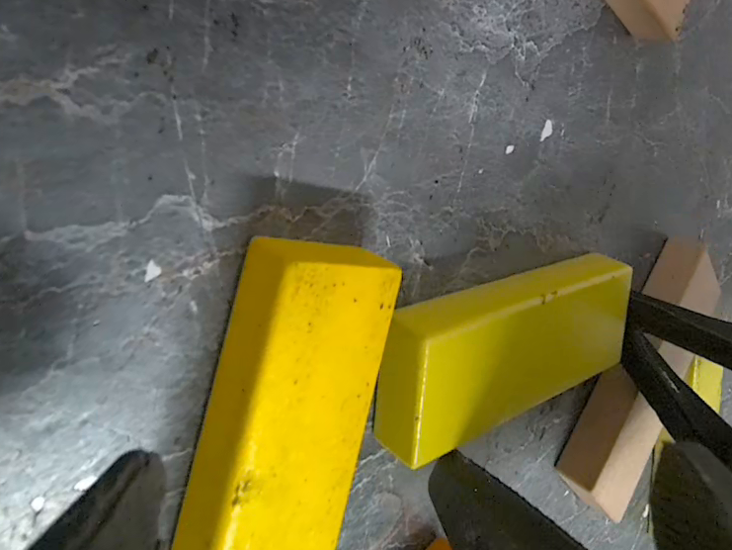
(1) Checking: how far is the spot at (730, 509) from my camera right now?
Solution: roughly 8.2 centimetres
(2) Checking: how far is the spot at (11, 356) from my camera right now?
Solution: roughly 10.8 centimetres
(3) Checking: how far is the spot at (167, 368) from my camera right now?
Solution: roughly 12.5 centimetres
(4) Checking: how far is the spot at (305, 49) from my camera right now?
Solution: roughly 12.2 centimetres
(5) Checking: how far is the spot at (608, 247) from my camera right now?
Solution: roughly 21.6 centimetres
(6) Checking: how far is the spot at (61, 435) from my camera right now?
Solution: roughly 11.8 centimetres
